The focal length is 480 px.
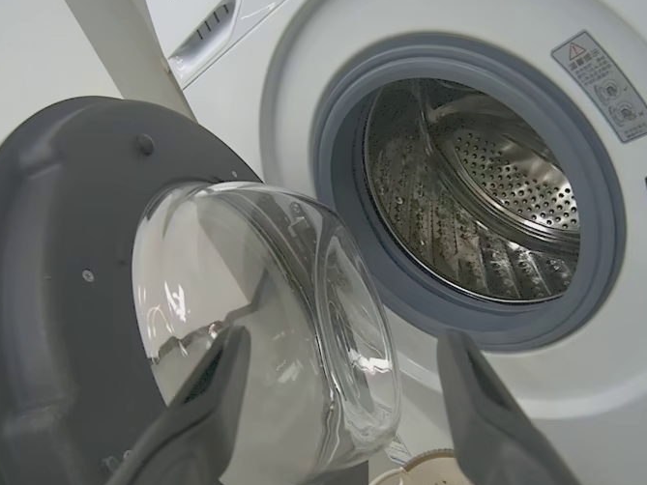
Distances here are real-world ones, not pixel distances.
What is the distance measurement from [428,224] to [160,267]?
0.429 meters

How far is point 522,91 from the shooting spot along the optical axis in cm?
33.9

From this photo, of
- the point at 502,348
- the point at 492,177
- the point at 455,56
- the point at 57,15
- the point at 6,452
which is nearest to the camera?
the point at 6,452

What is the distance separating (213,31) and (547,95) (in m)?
0.351

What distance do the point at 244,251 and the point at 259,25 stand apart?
258 millimetres

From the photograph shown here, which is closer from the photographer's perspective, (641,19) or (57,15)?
(641,19)

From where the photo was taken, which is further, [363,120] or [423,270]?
[423,270]

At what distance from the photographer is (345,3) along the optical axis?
39.6cm

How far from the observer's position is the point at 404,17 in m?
0.370

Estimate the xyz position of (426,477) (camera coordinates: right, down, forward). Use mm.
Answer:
(136, 313, 621)

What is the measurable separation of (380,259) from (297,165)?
0.504 feet

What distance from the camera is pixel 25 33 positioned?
1397 millimetres

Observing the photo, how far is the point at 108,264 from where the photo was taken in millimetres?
268

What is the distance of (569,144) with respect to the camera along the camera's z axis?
13.20 inches

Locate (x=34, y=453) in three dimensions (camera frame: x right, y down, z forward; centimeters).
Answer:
(-12.9, 9.4, 20.8)

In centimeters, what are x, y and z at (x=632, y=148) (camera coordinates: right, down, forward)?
(20.2, -6.2, 31.2)

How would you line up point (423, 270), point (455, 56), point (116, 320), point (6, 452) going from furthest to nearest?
1. point (423, 270)
2. point (455, 56)
3. point (116, 320)
4. point (6, 452)

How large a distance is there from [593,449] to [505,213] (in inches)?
12.93

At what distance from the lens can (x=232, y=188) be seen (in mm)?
339

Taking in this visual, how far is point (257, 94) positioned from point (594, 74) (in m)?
0.324

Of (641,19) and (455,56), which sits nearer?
(641,19)

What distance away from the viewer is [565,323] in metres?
0.422

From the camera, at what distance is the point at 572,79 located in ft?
1.034
